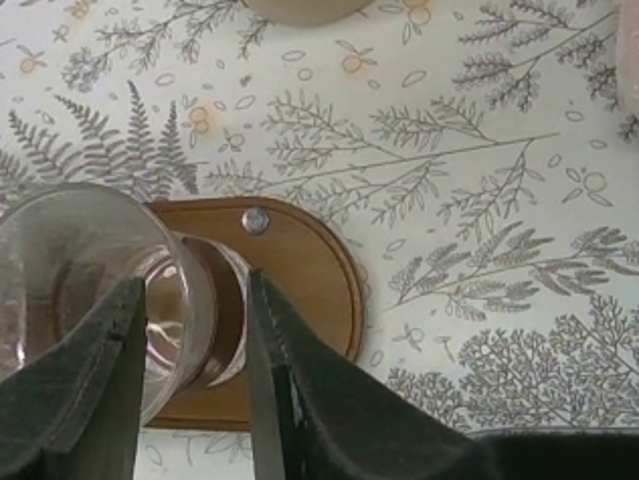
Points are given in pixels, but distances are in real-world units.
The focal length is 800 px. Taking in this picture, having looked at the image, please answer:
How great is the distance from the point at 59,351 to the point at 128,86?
1.039 ft

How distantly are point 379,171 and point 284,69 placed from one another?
0.068m

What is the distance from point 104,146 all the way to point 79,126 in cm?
1.9

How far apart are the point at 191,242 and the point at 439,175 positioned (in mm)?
124

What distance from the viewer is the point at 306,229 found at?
1.122ft

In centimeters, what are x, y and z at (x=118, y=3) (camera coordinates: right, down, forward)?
(-10.5, -12.5, 40.1)

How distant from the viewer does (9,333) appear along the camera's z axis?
0.266m

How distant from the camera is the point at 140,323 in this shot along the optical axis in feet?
0.439

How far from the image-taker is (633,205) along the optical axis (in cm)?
34.2

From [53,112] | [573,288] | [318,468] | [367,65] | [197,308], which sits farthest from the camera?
[53,112]

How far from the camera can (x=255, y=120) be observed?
1.246ft

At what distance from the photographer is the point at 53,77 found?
406 millimetres

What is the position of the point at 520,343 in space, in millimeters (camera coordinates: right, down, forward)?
(82, 42, 347)

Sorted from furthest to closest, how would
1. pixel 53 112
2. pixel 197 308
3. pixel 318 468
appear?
pixel 53 112, pixel 197 308, pixel 318 468

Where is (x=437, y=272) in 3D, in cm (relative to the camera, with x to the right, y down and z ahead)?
(5.0, 1.3, 35.6)

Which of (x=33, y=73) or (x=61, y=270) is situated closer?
(x=61, y=270)

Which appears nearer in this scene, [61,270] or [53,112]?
[61,270]

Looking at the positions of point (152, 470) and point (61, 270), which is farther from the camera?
point (152, 470)

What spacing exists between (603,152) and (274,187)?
0.141 meters

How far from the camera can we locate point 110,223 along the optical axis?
0.890 ft

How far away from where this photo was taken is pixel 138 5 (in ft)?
1.307

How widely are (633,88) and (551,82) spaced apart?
0.219ft

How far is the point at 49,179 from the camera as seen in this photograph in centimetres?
40.1
